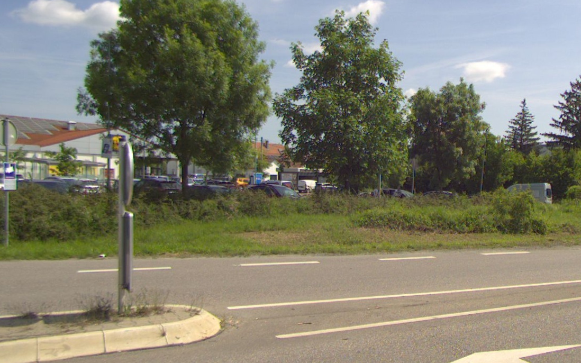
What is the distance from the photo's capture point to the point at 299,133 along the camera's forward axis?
80.4 ft

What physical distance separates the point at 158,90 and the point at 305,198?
24.3 ft

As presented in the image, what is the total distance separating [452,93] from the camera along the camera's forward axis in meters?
32.0

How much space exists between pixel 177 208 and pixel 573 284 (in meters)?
12.1

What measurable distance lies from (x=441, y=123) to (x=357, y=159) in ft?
36.4

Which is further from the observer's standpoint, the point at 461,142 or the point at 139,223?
the point at 461,142

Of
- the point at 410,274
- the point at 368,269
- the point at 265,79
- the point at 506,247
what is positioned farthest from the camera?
the point at 265,79

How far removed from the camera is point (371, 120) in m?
24.7

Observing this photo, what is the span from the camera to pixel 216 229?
15552 millimetres

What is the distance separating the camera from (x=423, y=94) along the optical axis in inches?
1236

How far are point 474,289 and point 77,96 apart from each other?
1576cm

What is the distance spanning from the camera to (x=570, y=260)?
35.6ft

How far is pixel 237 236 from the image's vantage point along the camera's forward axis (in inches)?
595

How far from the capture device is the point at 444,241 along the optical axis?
14.5m

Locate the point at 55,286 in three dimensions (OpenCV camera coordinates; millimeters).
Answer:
(-3376, 1480, 8186)

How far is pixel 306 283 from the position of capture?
826 centimetres

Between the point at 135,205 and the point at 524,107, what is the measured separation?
7135 cm

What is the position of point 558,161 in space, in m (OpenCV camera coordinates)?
(28.23, -2.15, 51.60)

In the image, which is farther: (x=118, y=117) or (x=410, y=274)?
(x=118, y=117)

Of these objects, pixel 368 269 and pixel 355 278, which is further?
pixel 368 269

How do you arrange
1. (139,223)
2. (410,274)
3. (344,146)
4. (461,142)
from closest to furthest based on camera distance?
(410,274), (139,223), (344,146), (461,142)

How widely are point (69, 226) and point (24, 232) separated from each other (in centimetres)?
98

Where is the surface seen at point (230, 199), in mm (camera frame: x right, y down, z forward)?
(-1918, 597, 17762)
